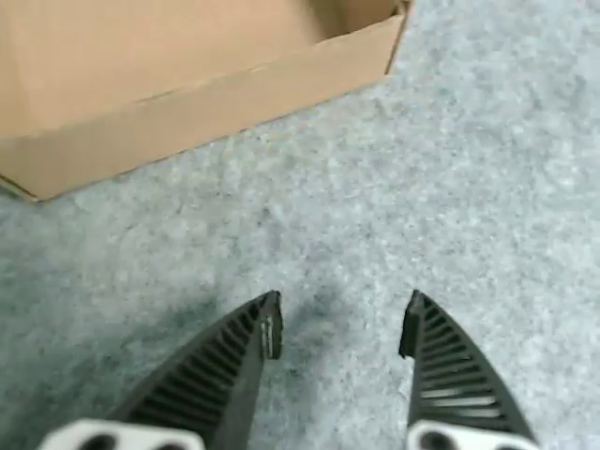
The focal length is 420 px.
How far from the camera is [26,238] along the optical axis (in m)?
0.157

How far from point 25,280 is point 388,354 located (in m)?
0.132

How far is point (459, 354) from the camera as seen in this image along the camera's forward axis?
9.5cm

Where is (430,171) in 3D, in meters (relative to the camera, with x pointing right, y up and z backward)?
(0.048, 0.022, -0.168)

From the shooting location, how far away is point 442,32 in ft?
0.626

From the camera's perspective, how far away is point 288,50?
0.184 m

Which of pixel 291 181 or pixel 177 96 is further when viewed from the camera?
pixel 291 181

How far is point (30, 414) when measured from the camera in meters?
0.139

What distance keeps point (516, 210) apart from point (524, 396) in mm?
67

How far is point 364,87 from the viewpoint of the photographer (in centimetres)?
18.1

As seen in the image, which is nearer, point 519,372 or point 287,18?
point 519,372

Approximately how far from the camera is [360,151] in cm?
17.1

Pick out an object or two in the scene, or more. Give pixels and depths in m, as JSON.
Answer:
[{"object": "box wall", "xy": [217, 107], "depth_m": 0.153}]

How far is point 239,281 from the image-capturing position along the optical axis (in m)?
0.154

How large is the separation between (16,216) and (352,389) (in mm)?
140

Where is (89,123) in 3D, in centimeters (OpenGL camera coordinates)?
(-6.9, 3.2, -13.3)

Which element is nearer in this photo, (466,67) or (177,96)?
(177,96)

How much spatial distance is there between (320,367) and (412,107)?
0.363 ft
